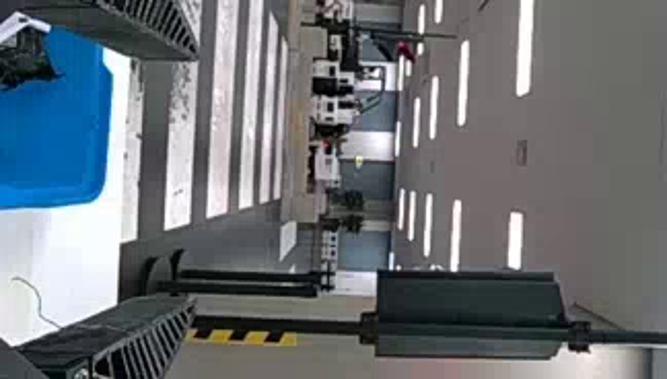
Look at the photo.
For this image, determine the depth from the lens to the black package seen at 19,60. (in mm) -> 354mm
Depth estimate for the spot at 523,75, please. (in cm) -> 410.5cm
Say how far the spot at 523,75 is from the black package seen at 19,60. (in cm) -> 438.7cm
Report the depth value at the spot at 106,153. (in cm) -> 39.5cm
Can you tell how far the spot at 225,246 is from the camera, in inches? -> 139.3in
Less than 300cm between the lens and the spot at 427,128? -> No
